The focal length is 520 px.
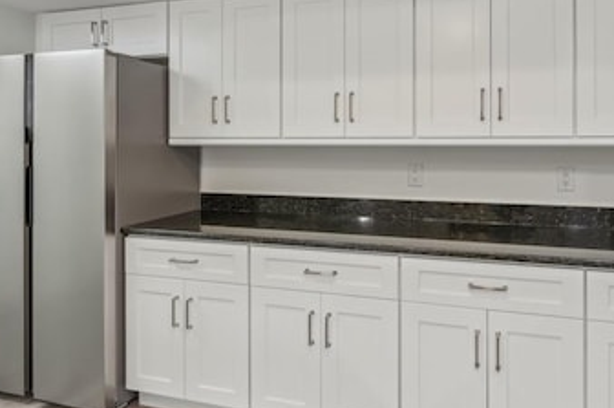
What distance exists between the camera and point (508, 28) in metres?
2.25

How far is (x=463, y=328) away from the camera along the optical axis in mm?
2151

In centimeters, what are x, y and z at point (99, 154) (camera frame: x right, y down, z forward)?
(-99, -26, 265)

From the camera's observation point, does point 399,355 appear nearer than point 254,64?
Yes

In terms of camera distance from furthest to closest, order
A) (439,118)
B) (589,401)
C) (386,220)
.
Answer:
(386,220)
(439,118)
(589,401)

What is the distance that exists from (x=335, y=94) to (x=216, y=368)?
1.45 metres

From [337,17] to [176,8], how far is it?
38.7 inches

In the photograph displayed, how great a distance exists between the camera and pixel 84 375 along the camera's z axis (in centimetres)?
285

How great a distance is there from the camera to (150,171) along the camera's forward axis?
2.95m

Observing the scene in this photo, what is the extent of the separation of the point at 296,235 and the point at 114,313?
1.04 m

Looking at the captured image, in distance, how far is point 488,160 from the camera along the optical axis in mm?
2683

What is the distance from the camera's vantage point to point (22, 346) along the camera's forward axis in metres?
3.00

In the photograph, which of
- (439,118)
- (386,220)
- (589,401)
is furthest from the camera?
(386,220)

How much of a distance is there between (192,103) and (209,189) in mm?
623

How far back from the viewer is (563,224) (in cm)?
256

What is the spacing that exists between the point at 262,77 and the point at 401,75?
771 mm

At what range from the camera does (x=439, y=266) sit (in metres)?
2.16

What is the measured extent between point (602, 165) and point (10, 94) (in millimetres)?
3079

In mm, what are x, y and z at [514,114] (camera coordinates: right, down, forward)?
(963, -416, 2292)

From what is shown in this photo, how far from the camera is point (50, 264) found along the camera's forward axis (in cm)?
287

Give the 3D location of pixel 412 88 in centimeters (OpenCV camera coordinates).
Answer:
(52, -57, 248)

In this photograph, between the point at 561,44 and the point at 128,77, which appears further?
the point at 128,77

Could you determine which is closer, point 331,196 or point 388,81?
point 388,81
